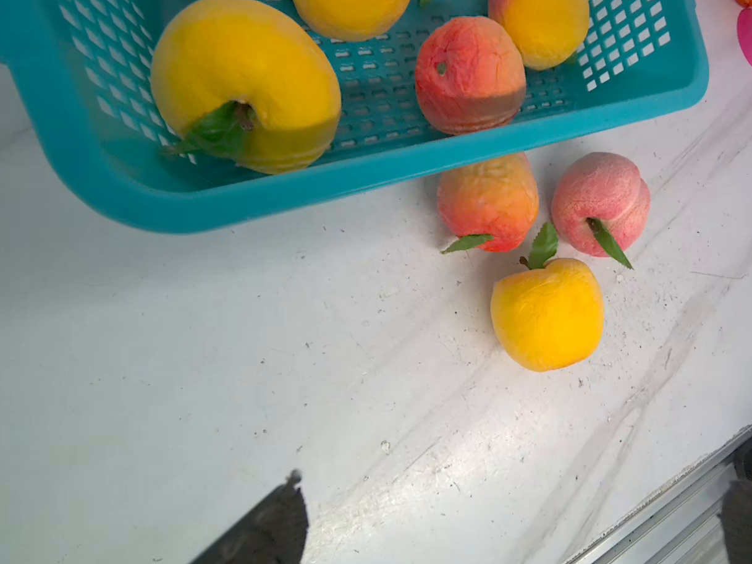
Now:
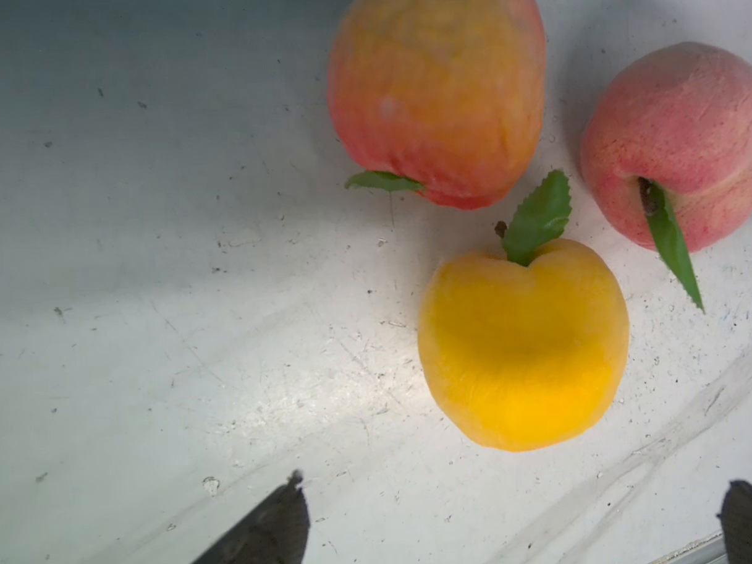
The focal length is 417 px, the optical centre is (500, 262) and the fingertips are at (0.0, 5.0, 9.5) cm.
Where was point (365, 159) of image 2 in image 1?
[466, 229]
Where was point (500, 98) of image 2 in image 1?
[524, 190]
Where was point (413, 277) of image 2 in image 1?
[477, 300]
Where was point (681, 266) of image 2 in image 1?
[620, 256]
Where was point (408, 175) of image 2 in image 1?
[488, 232]
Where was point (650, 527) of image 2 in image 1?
[653, 457]
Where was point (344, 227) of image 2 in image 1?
[439, 278]
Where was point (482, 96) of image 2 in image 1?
[518, 190]
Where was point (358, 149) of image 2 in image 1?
[463, 224]
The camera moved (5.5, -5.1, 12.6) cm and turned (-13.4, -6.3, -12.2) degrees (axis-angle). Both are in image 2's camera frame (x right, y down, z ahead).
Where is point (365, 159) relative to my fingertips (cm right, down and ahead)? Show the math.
Match in image 1: (466, 229)
Lens distortion: small
With the camera's turn undone = (466, 229) rotated by (13.4, 6.3, 12.2) degrees = (530, 126)
Disparity in x = 530 - 365 = 165 px
Pixels from centre = 530 - 500 = 30 px
Depth = (focal length * move right - pixels from centre * move ahead) / disparity = (417 * 5.5 - 30 * 12.6) / 165 = (2293.5 - 378) / 165 = 1915.5 / 165 = 11.6 cm
Right of the camera ~ -3.8 cm
Down from the camera ~ -2.7 cm
From the fingertips = (right, down, depth) - fingertips = (-3.8, -2.7, 11.6) - (0.0, 5.0, 9.5) = (-3.8, -7.7, 2.1) cm
Is that point where the fingertips would close? no
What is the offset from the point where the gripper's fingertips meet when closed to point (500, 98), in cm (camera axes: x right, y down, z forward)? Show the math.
Match in image 1: (524, 190)
Lens distortion: small
With the camera's turn undone = (524, 190) rotated by (13.4, 6.3, 12.2) degrees = (601, 95)
Disparity in x = 601 - 500 = 101 px
Pixels from centre = 601 - 500 = 101 px
Depth = (focal length * move right - pixels from centre * move ahead) / disparity = (417 * 5.5 - 101 * 12.6) / 101 = (2293.5 - 1272.6) / 101 = 1020.9 / 101 = 10.1 cm
Right of the camera ~ 0.0 cm
Down from the camera ~ -3.7 cm
From the fingertips = (right, down, depth) - fingertips = (0.0, -3.7, 10.1) - (0.0, 5.0, 9.5) = (0.0, -8.7, 0.6) cm
Is that point where the fingertips would close? no
